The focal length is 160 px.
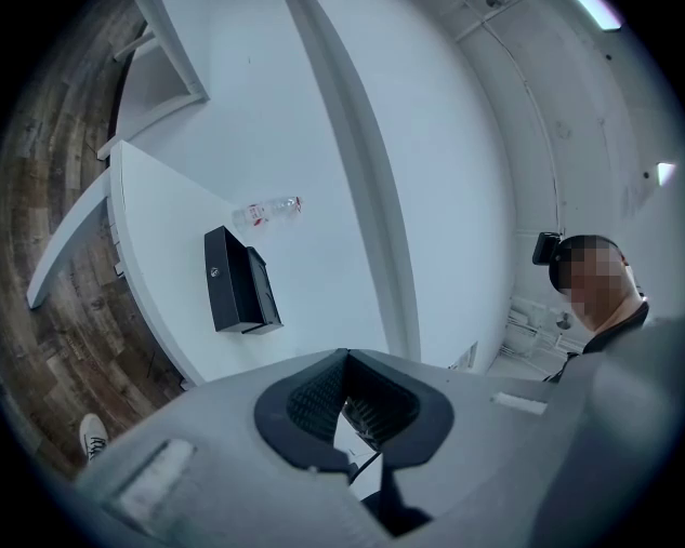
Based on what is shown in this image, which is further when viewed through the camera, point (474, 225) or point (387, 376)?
point (474, 225)

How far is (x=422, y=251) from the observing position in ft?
2.603

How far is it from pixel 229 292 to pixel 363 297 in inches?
27.86

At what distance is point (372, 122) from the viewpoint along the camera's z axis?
611 mm

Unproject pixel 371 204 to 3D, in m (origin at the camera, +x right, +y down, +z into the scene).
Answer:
(0.157, -0.373, 0.830)

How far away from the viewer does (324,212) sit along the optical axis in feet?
2.468

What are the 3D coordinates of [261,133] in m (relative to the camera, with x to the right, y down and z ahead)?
(-0.380, -0.657, 0.573)

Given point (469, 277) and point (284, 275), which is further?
point (469, 277)

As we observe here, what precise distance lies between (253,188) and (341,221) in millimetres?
436

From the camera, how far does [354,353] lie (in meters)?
0.098

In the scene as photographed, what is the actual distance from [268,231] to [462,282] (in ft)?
4.039

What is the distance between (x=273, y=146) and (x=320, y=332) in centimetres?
96.0

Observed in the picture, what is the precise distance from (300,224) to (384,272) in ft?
1.740

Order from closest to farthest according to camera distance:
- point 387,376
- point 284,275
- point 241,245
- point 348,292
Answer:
point 387,376
point 241,245
point 284,275
point 348,292

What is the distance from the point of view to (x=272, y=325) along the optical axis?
42.1 cm

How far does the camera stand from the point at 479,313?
119.0cm

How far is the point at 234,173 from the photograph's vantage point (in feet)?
1.889

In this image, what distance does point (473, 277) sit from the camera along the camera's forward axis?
1.037 metres

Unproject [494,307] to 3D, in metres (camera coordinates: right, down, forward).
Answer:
(1.563, 0.351, 1.310)

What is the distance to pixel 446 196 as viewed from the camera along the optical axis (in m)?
0.808

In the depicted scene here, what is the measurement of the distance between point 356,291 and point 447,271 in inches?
22.70

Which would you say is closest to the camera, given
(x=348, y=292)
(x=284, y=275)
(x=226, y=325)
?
(x=226, y=325)

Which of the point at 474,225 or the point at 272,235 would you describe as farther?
the point at 474,225
